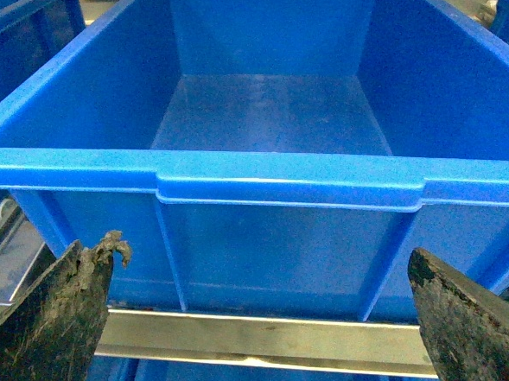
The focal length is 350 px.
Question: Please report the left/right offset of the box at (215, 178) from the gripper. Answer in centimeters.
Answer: Left: 1.5 cm.

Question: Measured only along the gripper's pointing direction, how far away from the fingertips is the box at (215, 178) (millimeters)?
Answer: Approximately 53 mm.

